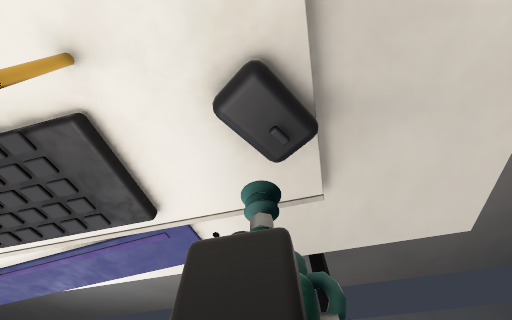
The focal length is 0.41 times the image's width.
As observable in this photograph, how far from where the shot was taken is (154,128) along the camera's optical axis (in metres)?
0.267

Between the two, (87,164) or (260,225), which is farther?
(87,164)

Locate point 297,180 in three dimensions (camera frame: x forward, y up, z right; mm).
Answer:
(320, -30, 61)

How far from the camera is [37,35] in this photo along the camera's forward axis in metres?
0.208

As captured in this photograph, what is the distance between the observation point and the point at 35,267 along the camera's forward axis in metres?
0.477

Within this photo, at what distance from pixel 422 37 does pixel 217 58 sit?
224 millimetres

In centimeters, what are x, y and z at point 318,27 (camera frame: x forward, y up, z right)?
(23.1, 14.1, 6.6)

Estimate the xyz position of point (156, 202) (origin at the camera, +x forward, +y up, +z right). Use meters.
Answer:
(0.342, -0.067, -0.156)

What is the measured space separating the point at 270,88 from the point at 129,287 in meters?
2.605

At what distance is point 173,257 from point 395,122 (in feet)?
1.582

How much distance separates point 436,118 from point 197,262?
1.184ft

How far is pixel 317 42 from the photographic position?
24.0cm

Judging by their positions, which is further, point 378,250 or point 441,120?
point 378,250

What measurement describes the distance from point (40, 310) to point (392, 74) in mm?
3712

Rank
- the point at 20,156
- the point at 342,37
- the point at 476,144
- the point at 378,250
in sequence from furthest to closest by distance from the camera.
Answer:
the point at 378,250
the point at 476,144
the point at 20,156
the point at 342,37

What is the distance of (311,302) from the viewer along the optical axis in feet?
0.245

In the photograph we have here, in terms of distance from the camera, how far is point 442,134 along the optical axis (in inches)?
12.20

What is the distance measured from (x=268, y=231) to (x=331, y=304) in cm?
4.2

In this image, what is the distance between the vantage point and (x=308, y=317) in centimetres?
6.9

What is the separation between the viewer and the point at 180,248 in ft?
1.475

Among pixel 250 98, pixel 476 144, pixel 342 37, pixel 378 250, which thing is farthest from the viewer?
pixel 378 250

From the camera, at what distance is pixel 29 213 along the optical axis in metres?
0.312

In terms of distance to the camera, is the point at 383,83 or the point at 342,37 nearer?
the point at 342,37
